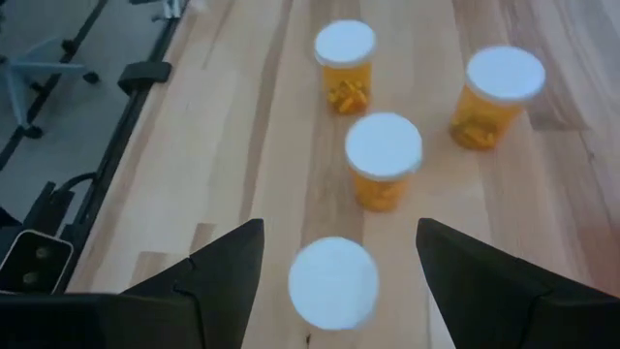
### If the robot pushed the pill bottle @ (505, 81) sideways toward the white cap @ (332, 274), would it push to the right or left, as seen by the camera?
Left

### With a horizontal ruler's zero at the left edge of the photo, which has the smaller reading, the white cap @ (332, 274) or the pill bottle @ (505, 81)?
The white cap

### Plotting raw top-origin pixel (x, y) centers on a standard y-up chart, which point sits nearer the chart's bottom, the pill bottle @ (505, 81) or the white cap @ (332, 274)?
The pill bottle

